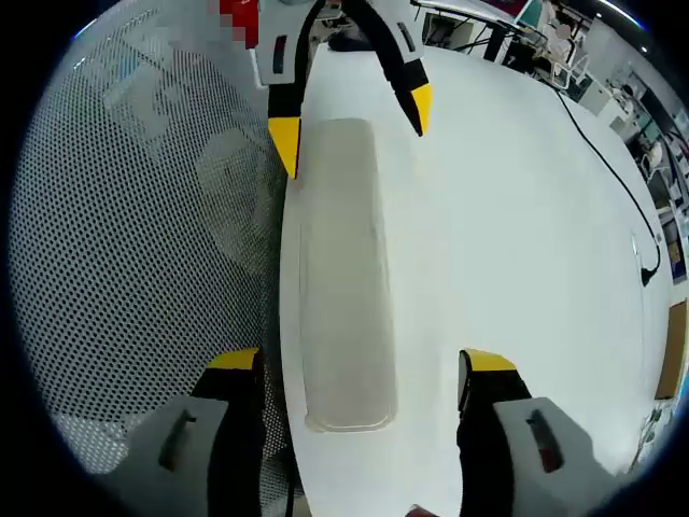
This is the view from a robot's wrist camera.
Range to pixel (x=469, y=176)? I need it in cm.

I'd say 19.9 centimeters.

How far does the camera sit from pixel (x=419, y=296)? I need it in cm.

16.5 centimeters or so.

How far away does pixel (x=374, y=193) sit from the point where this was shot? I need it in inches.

7.2 inches, roughly.

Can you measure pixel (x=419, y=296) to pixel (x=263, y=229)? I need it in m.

About 0.138 meters.

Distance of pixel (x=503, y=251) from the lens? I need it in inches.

Somewhere near 6.8 inches.

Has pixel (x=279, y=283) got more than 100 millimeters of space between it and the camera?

Yes

